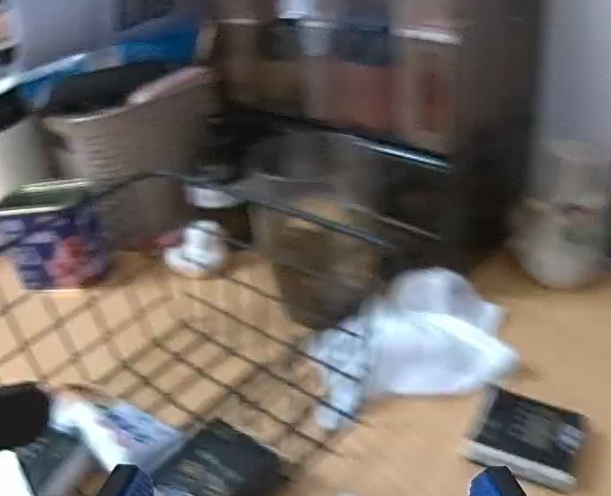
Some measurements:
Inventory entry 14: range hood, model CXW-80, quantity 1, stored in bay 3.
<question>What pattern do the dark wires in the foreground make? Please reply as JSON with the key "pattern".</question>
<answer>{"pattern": "criss-cross grid"}</answer>
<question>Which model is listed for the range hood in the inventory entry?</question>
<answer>The range hood is listed as model CXW-80.</answer>
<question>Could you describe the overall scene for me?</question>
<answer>This is a blurry view of a light wooden tabletop with assorted items on it, seen partly through a dark wire mesh. There is a crumpled white bag-like item, a purple box or tin, a clear container with something brown in it, and a few dark flat items near the front. Behind them are a beige bin on the left and a dark shelf-like unit holding more things.</answer>
<question>What is the depth value of the spot at <6, 133> in cm?</question>
<answer>46.8 cm.</answer>
<question>what depth is the basket near <165, 345> at
[cm]</question>
<answer>39.6 cm.</answer>
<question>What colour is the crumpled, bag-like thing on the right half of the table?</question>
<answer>It is white.</answer>
